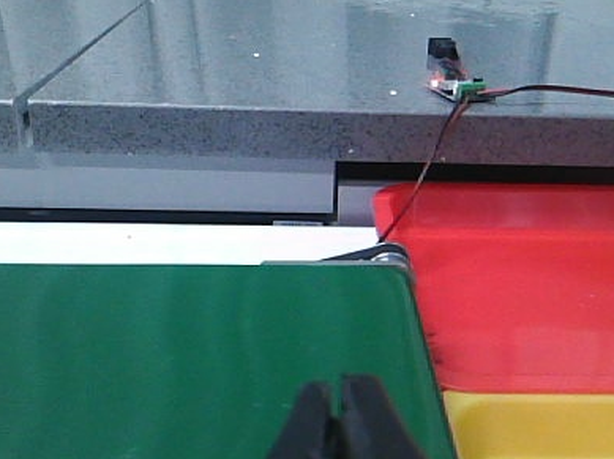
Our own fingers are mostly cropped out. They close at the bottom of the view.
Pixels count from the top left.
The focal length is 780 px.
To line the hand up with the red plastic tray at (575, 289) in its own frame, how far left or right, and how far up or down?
Right: 0.157m, down: 0.152m
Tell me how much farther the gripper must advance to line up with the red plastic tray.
0.379m
